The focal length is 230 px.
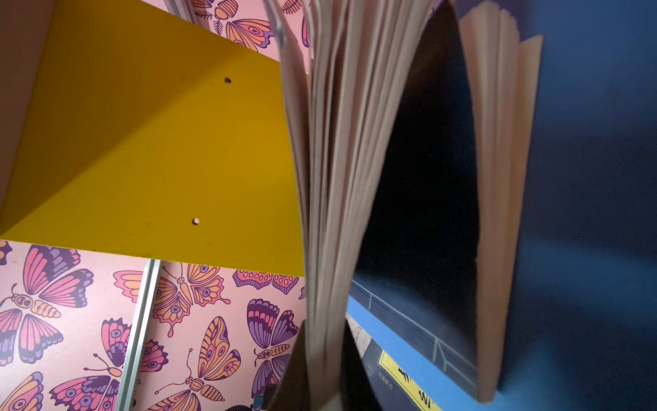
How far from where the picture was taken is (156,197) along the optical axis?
202mm

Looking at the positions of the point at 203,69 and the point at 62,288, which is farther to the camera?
the point at 62,288

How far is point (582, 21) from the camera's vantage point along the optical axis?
0.08m

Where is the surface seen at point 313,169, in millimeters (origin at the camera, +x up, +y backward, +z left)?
(9, -70, 3)

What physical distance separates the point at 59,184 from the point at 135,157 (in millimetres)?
54

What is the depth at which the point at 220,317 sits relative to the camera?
619 mm

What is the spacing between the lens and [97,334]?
21.18 inches

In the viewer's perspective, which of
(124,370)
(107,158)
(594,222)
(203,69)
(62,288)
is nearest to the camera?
(594,222)

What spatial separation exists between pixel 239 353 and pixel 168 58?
68.7 centimetres

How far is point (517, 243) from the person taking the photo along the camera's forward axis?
0.09 m

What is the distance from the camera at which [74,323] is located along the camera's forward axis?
52.2 cm

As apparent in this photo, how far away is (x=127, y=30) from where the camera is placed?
0.638 feet

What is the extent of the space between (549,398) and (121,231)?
27.0cm

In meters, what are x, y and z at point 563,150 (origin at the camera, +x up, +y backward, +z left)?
(0.016, -0.078, -0.081)

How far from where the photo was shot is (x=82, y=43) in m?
0.18

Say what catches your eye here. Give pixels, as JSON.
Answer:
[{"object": "navy book", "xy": [341, 142]}]

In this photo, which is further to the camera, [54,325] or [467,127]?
[54,325]

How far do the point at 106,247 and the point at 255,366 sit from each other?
0.63 metres
